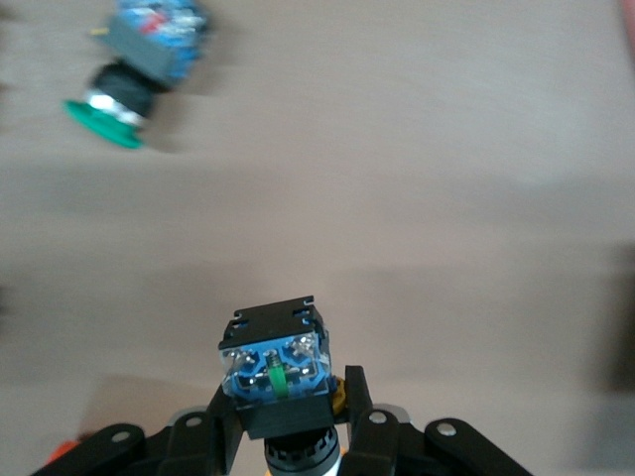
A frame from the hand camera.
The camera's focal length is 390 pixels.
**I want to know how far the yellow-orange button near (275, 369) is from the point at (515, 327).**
~19.6 cm

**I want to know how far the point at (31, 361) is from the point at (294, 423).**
~20.8 cm

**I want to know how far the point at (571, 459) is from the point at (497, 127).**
~26.3 cm

